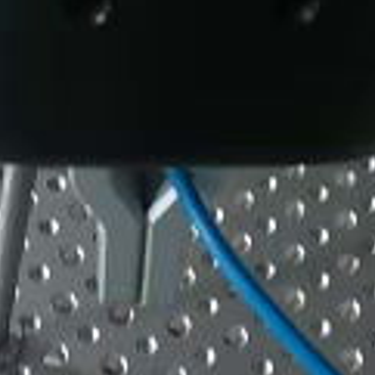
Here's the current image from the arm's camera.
What is the depth value of the slim upright steel post near (10, 258)? [m] No need to be exact. Just the number. 0.25
Tell me the distance from the viewpoint to the spot at pixel (122, 355). [m] No need to be exact. Just the number. 0.31
Say how much deeper the spot at pixel (283, 196) sits than the spot at pixel (100, 323). [m] No need to be exact. Just the number. 0.05
Looking at this photo, what's the depth of the spot at pixel (364, 261)? [m] No need to be exact. Just the number. 0.36
From this vantage point, how far off is the spot at pixel (367, 283)? [m] No need to be exact. Just the number. 0.35
Say whether the spot at pixel (255, 224) is located less than 0.1 m from the camera that shot this. no
How far do you reckon the slim upright steel post near (10, 258) is from the spot at pixel (364, 261)? [m] No need to be exact. Just the number. 0.15
Find the real distance, not the image one, between the spot at pixel (336, 209) and the spot at pixel (283, 196). [m] No need to be exact. Just the number. 0.02
